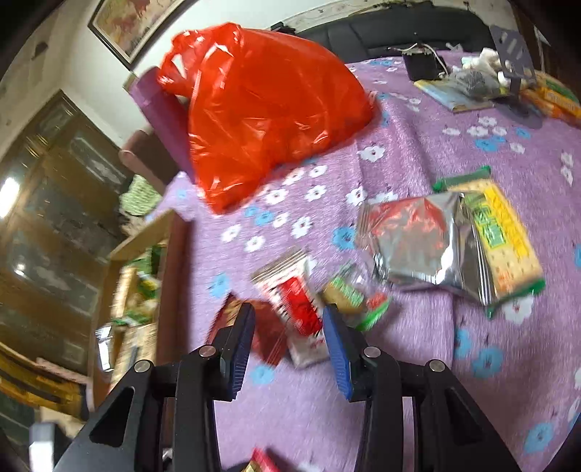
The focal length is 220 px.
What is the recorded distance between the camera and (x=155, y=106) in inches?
9.73

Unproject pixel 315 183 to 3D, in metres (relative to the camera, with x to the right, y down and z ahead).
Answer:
(0.028, -0.068, 0.216)

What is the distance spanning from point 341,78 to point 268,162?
130 mm

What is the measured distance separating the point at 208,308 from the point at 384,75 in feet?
1.486

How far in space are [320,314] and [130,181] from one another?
11.457ft

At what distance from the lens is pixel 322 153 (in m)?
0.232

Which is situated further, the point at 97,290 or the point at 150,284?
the point at 97,290

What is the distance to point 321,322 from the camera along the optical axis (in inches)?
5.00

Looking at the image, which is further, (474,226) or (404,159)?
(404,159)

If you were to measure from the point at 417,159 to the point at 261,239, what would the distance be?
163 millimetres

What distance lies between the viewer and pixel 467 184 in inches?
4.65

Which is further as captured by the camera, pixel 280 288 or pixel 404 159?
pixel 404 159

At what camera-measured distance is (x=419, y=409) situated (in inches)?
2.12

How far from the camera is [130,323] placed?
213mm

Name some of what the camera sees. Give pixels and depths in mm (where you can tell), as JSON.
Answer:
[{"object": "yellow-green cracker pack", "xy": [505, 236]}, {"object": "orange plastic bag", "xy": [265, 109], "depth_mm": 195}, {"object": "small green packet", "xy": [349, 294], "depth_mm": 130}, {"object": "silver bag", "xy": [418, 243], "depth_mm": 111}, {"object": "white-and-red packet", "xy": [298, 301], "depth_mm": 131}, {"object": "phone stand", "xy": [512, 55]}]

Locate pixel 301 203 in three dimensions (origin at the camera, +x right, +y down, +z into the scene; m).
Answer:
(0.014, -0.046, 0.213)

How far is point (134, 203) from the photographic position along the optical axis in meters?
1.589

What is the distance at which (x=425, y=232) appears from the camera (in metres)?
0.108
